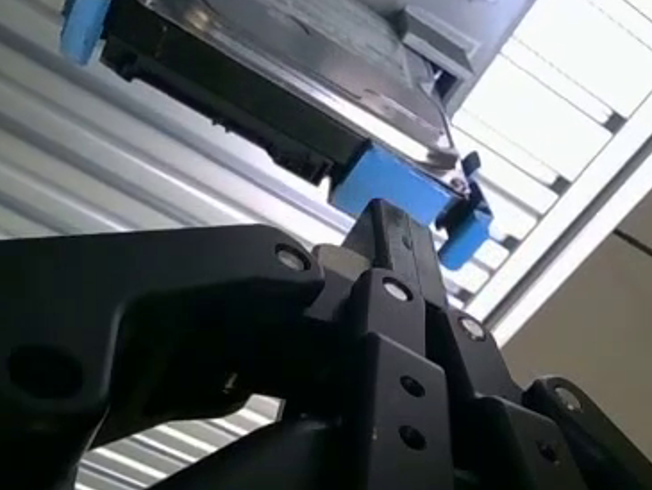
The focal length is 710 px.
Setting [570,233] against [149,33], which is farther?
[570,233]

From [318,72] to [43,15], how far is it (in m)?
0.184

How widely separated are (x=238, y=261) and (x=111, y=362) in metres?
0.029

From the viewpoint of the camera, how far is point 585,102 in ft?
1.064

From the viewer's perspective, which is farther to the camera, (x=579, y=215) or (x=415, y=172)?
(x=579, y=215)

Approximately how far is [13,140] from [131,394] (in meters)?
0.291

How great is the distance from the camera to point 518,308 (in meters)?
0.381

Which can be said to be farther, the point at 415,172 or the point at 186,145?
the point at 186,145

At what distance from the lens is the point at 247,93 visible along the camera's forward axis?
0.574 feet

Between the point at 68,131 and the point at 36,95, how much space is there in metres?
0.021

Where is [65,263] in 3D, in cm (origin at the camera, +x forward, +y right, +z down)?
(8.6, -3.1, 0.2)

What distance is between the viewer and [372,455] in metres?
0.076

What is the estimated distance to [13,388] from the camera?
2.65 inches

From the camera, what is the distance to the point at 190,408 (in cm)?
10.2

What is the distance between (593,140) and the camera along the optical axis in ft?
1.089

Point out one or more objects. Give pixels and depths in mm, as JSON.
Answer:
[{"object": "disk", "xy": [279, 40], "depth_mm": 189}]

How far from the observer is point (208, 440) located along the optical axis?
44.9 cm

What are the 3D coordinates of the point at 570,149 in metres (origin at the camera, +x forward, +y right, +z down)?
(0.335, 0.118, -0.046)
